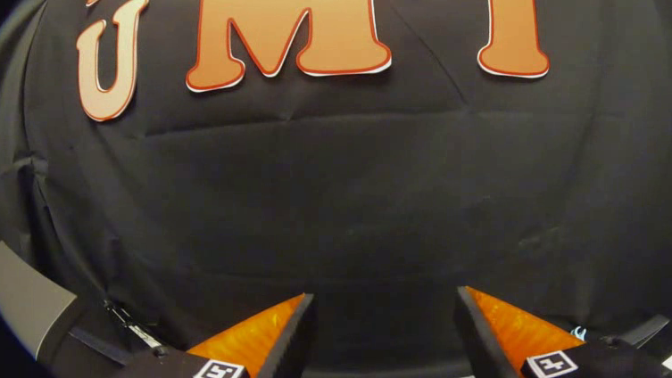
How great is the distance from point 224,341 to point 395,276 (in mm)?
552

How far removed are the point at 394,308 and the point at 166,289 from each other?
25.70 inches

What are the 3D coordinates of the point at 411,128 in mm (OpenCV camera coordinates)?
(128, -119, 471)

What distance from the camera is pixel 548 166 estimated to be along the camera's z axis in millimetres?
479

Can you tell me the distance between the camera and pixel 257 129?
488 millimetres

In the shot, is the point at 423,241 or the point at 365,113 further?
the point at 423,241

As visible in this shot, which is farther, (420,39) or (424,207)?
(424,207)

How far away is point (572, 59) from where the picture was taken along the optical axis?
38.1 cm

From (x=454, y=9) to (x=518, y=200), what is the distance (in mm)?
457

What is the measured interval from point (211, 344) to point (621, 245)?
3.460 ft

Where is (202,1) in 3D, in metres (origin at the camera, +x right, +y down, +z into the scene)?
(-0.286, -0.404, 0.390)

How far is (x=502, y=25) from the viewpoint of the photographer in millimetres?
378

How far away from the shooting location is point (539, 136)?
0.457 meters

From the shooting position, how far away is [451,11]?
0.380m

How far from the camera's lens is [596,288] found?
617 millimetres

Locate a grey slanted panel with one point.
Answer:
[23, 296]

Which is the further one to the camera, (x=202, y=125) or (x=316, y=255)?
(x=316, y=255)

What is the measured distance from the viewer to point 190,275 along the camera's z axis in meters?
0.652
